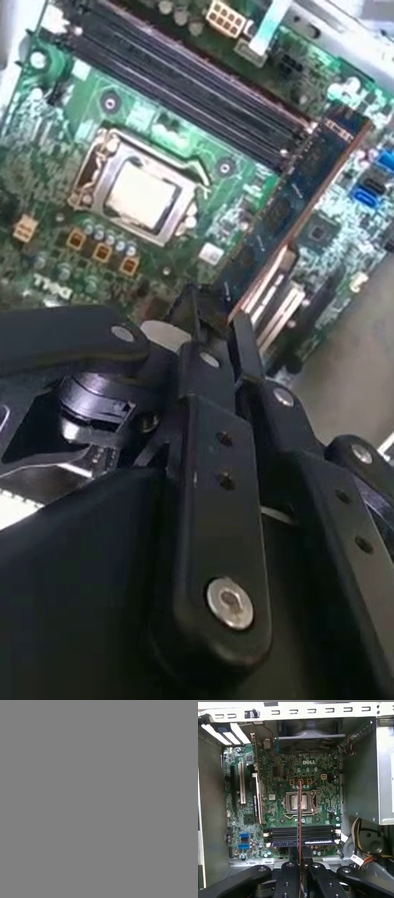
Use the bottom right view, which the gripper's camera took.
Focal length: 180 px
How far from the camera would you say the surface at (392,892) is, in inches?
About 3.3 in
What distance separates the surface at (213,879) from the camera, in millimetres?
About 297 mm
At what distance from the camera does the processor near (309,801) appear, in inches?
About 14.6 in
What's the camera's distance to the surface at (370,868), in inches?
About 14.0 in
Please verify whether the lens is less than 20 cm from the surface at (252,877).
Yes
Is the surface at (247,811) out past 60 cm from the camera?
No
